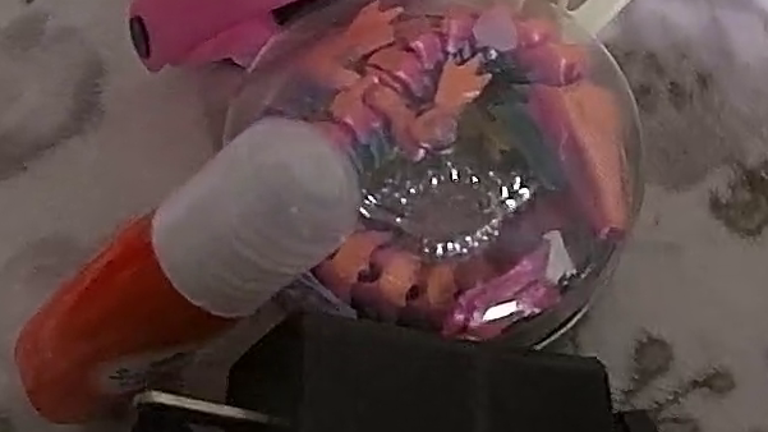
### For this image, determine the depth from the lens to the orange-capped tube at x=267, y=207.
9.1 centimetres

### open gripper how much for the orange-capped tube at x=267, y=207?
1.8 centimetres

